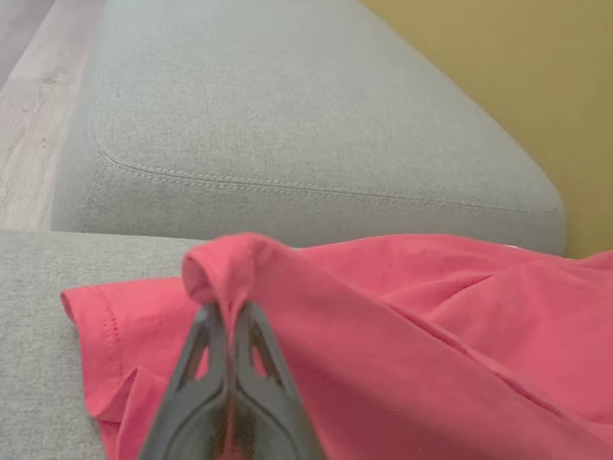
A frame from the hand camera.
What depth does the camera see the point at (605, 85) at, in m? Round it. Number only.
0.62
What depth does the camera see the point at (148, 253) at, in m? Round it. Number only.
0.27
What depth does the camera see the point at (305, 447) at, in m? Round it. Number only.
0.07
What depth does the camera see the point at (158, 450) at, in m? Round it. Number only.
0.06
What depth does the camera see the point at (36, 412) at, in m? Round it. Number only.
0.17
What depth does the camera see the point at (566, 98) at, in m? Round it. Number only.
0.67
